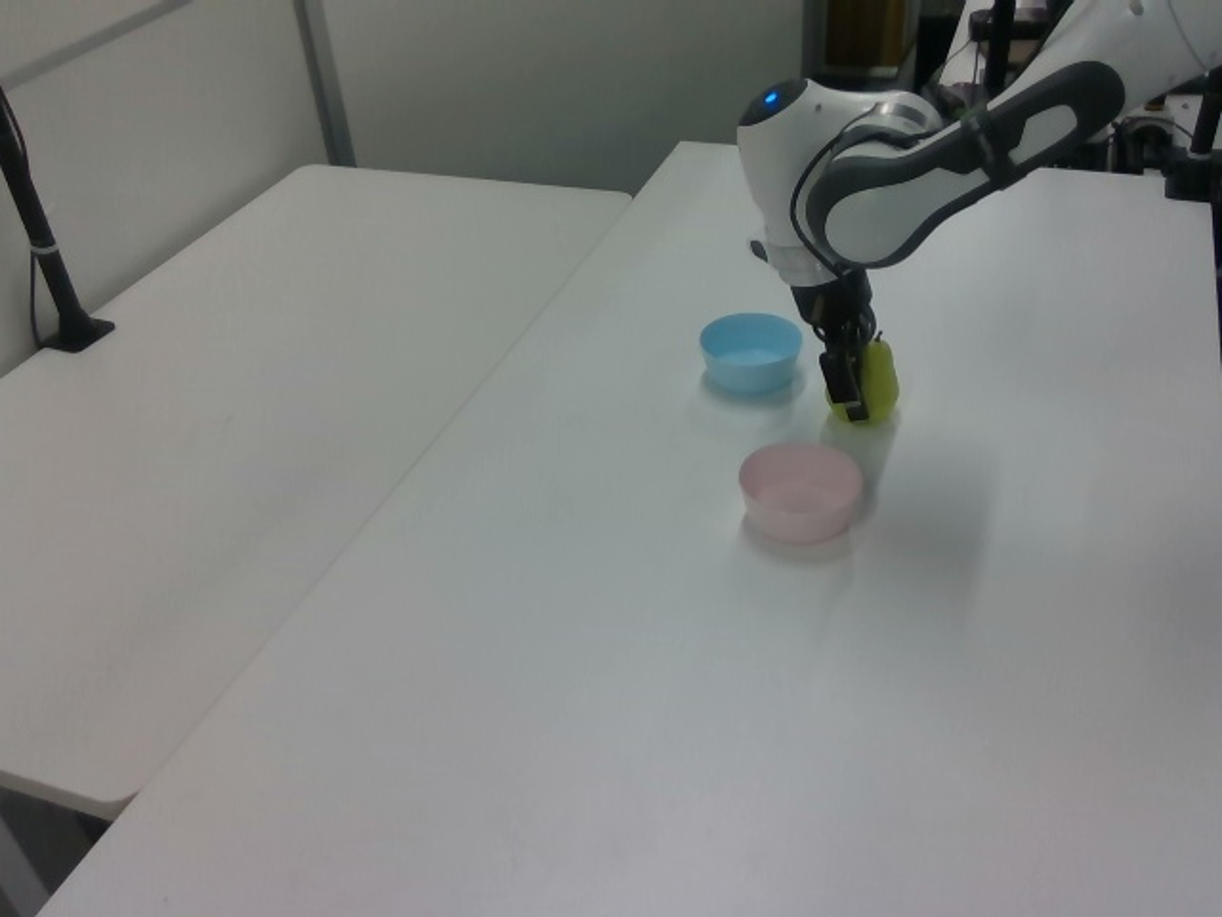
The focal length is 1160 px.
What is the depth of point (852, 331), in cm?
117.3
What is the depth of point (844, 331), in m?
1.156
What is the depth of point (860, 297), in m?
1.136
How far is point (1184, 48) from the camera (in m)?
0.848
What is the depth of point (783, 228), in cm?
108.6
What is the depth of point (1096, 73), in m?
0.854
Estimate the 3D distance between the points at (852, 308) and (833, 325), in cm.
2.5
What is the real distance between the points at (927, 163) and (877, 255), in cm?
8.6
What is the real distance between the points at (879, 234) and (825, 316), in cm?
19.5
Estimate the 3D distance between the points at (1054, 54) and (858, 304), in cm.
32.0
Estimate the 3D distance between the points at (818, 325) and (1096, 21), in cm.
38.4
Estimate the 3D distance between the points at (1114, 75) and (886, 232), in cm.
19.8
